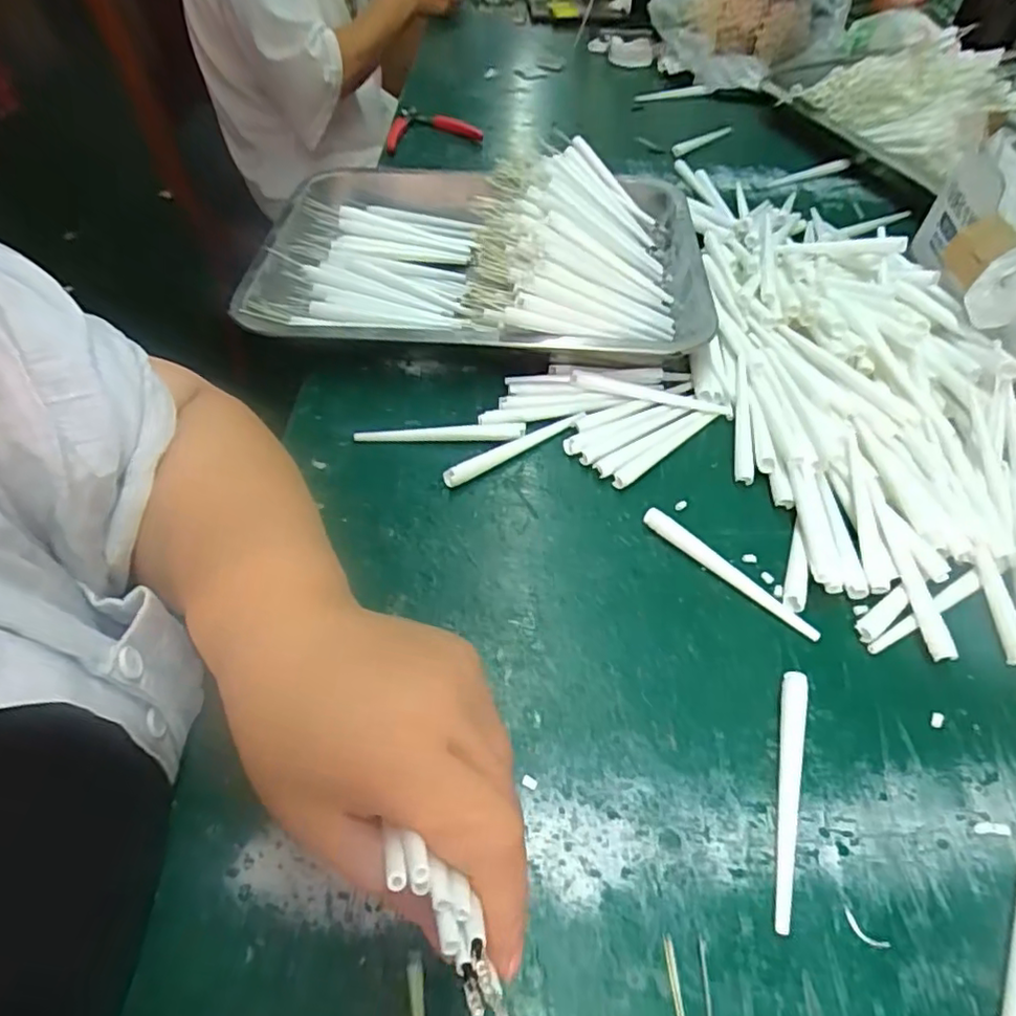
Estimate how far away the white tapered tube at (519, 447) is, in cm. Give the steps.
Edges: (443, 482), (578, 418)
Actual span across the view ≈ 9.8 cm
Span in the image = √((578 − 443)² + (482 − 418)²) = 149 px
Focal length ≈ 640 px
Distance from the camera = focal length × actual span ÷ span in the image = 640 × 9.8 ÷ 149 = 42.1 cm
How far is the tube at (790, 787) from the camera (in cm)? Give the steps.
Edges: (795, 672), (784, 936)
Actual span across the view ≈ 12.0 cm
Span in the image = √((795 − 784)² + (936 − 672)²) = 264 px
Distance from the camera = focal length × actual span ÷ span in the image = 640 × 12.0 ÷ 264 = 29.1 cm
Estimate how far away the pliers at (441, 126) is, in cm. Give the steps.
Edges: (385, 145), (483, 133)
Actual span across the view ≈ 11.6 cm
Span in the image = √((483 − 385)² + (145 − 133)²) = 99 px
Distance from the camera = focal length × actual span ÷ span in the image = 640 × 11.6 ÷ 99 = 75.0 cm
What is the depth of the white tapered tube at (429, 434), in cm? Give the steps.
Edges: (352, 435), (524, 432)
Actual span across the view ≈ 11.5 cm
Span in the image = √((524 − 352)² + (435 − 432)²) = 172 px
Distance from the camera = focal length × actual span ÷ span in the image = 640 × 11.5 ÷ 172 = 42.8 cm
